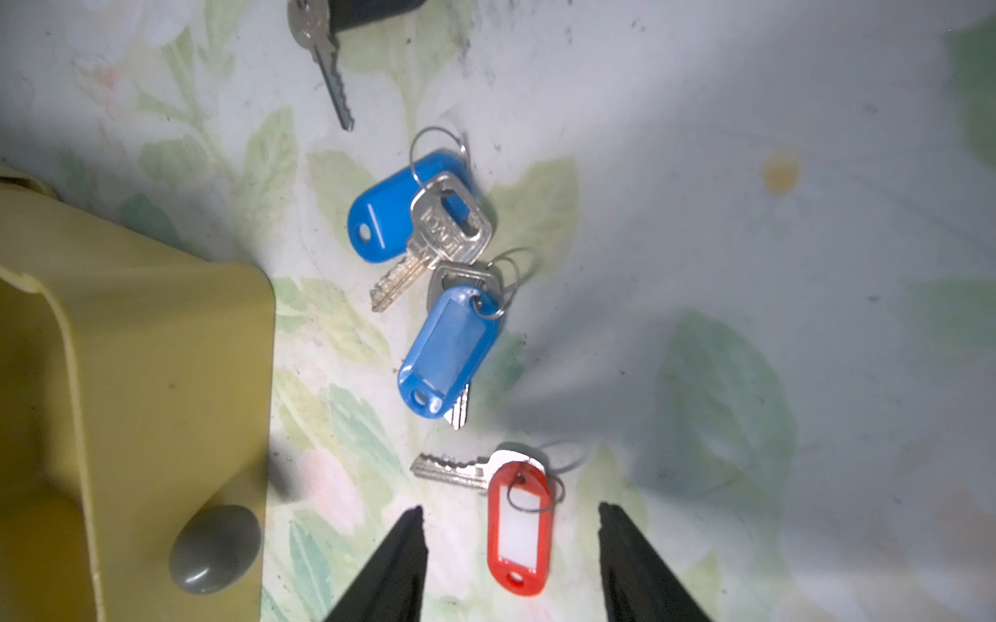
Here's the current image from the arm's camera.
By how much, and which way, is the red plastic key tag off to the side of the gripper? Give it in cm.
0.6 cm to the right
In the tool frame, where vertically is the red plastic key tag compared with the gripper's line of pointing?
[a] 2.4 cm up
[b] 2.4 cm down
b
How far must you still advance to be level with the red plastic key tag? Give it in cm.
1.4 cm
